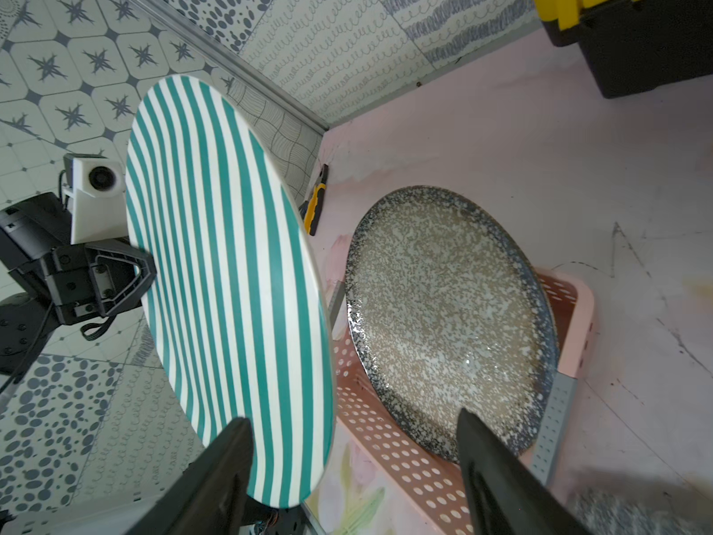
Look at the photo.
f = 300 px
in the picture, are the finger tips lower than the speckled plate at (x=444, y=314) yes
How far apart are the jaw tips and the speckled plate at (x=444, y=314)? 24.9 centimeters
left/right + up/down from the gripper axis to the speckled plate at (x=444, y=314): right 10.0 centimeters and down 10.3 centimeters
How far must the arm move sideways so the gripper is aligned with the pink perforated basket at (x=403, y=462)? right 5.4 centimeters
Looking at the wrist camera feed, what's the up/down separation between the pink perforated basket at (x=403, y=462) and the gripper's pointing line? down 22.5 centimeters
